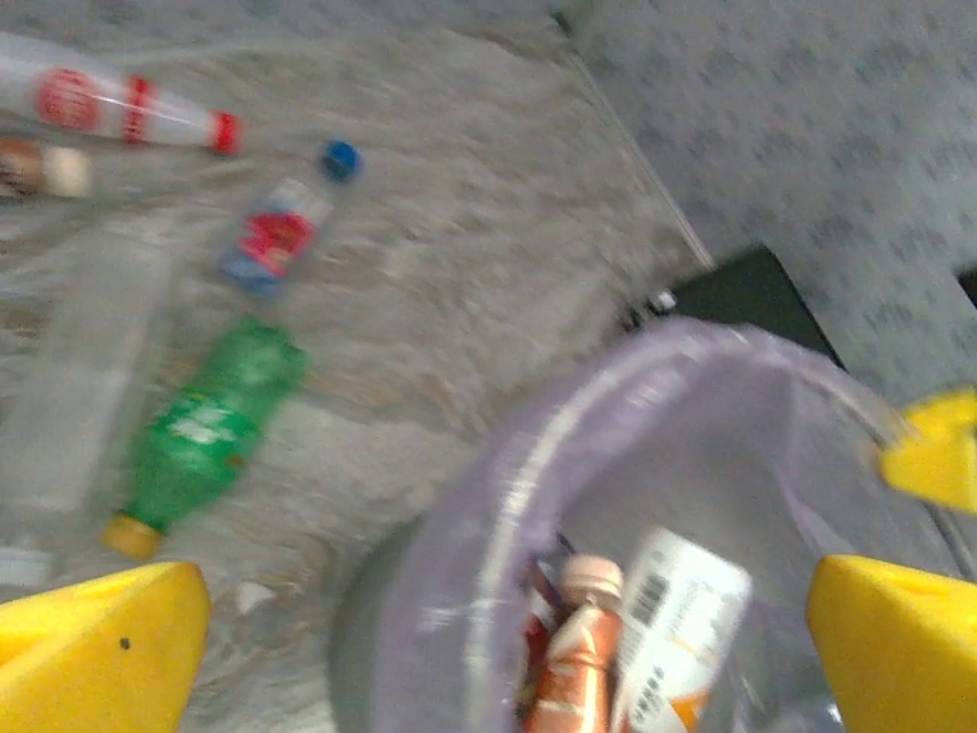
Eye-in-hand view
To make space for a caption beside the green bottle at [206, 429], away from the white labelled bottle at [680, 619], should the image be padded on the right or left edge? Answer: left
Which half of the picture (left or right) would you mask so that the white labelled bottle at [680, 619] stays visible? Answer: left
Which way should the camera pan to push the green bottle at [206, 429] out of the frame as quickly as possible: left or right? Answer: right
For the orange bottle at [580, 658] to have a larger x coordinate than the blue-capped bottle at [278, 232], which way must the x-axis increase across the image: right or left? Answer: right
Was the camera aimed too far right to have the blue-capped bottle at [278, 232] centred? Answer: yes
